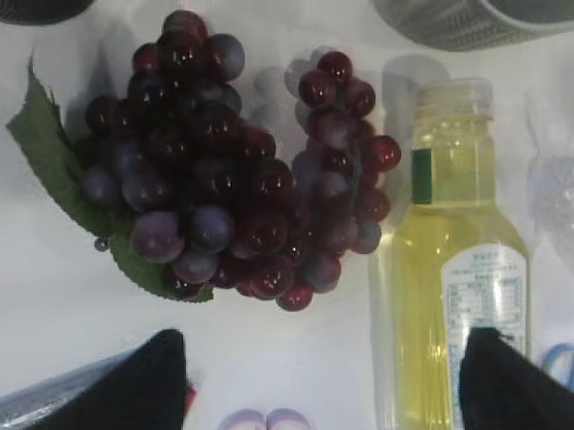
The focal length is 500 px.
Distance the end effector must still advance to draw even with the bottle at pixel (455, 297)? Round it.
4 inches

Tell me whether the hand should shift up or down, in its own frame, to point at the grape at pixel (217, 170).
up

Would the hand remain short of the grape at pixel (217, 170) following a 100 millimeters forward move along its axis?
nope

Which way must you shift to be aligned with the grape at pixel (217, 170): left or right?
left

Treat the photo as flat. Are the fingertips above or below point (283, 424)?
above

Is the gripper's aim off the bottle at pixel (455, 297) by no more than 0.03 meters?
nope

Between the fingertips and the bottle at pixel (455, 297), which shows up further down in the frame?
the fingertips

